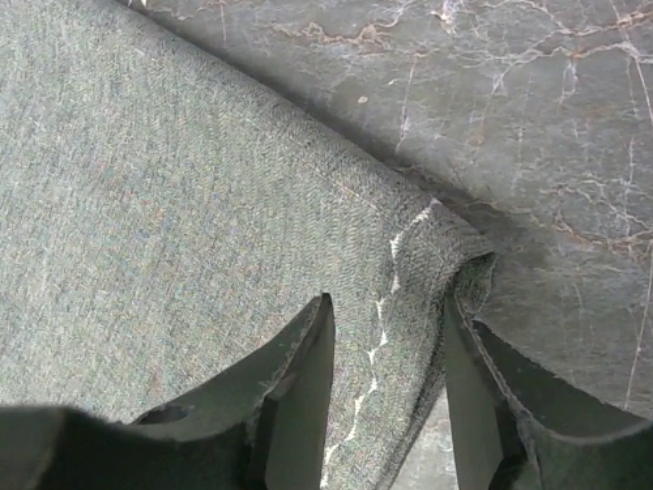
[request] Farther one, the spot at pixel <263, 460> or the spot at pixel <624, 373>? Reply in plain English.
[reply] Comparing the spot at pixel <624, 373> and the spot at pixel <263, 460>, the more distant object is the spot at pixel <624, 373>.
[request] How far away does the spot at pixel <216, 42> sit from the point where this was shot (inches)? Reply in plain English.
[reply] In this image, the depth of the spot at pixel <216, 42> is roughly 9 inches.
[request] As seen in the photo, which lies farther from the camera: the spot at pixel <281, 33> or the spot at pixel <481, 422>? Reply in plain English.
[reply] Depth comparison of the spot at pixel <281, 33> and the spot at pixel <481, 422>: the farther is the spot at pixel <281, 33>.
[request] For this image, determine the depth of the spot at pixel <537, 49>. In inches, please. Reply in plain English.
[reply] From the lens, the spot at pixel <537, 49> is about 6 inches away.
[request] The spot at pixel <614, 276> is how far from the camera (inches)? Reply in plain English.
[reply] Measured from the camera, the spot at pixel <614, 276> is 6 inches away.
